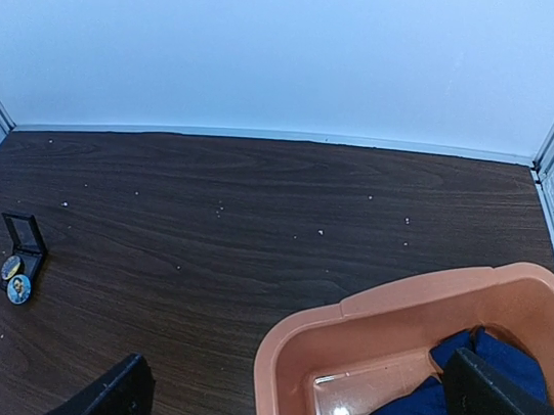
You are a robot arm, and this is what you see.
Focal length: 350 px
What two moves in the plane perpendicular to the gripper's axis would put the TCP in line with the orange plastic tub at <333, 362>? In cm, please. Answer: Go 3.6 cm right and 18.4 cm down.
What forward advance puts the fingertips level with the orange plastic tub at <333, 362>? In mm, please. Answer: About 151 mm, forward only.
